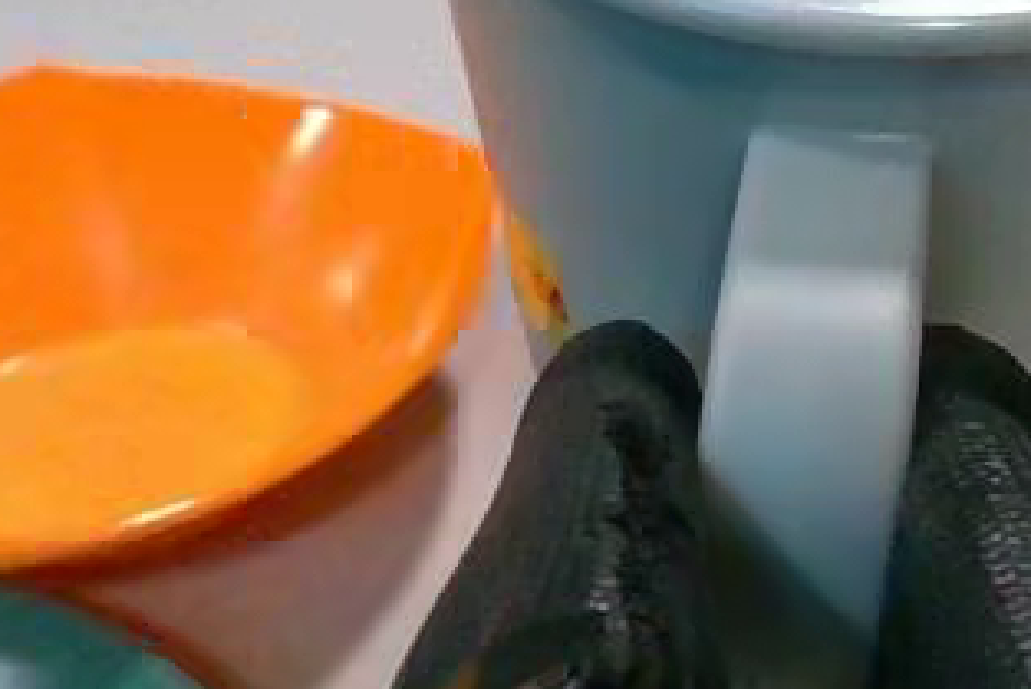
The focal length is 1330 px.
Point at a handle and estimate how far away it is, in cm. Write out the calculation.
Position in the image: (811, 377)
Edges: (704, 430), (903, 455)
Size in pixels = sqrt((903 - 704)^2 + (455 - 430)^2) = 201 px
Physical size ≈ 1.1 cm
Distance = focal length * physical size / size in pixels = 1330 * 1.1 / 201 = 7.3 cm
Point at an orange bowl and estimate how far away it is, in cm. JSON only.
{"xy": [51, 324], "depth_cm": 34.8}
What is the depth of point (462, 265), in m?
0.319
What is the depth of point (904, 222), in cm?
8.1
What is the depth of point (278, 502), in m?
0.296
